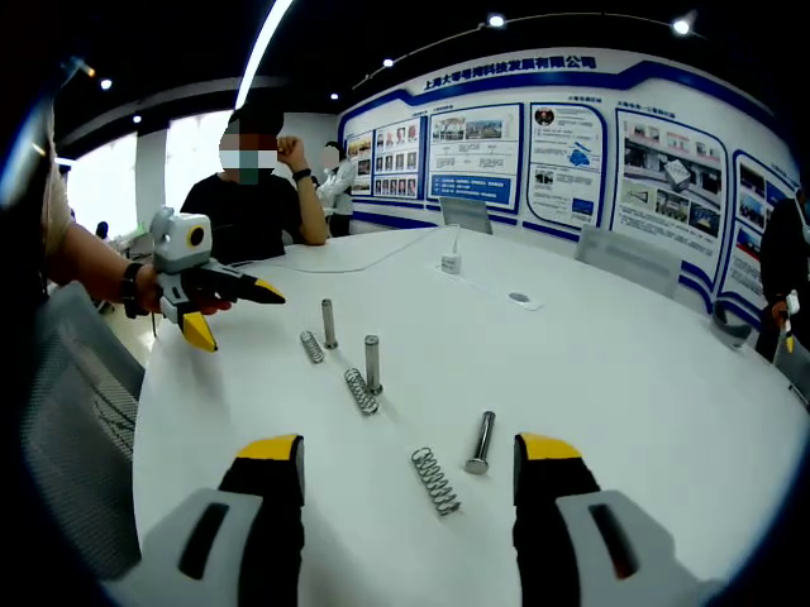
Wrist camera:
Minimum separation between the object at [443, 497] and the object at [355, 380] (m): 0.051 metres
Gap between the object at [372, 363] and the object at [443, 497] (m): 0.070 metres
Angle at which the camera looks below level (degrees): 25 deg
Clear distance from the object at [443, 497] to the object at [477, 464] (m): 0.014 metres
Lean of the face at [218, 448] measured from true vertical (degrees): 90 deg
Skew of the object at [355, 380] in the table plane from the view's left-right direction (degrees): 60 deg
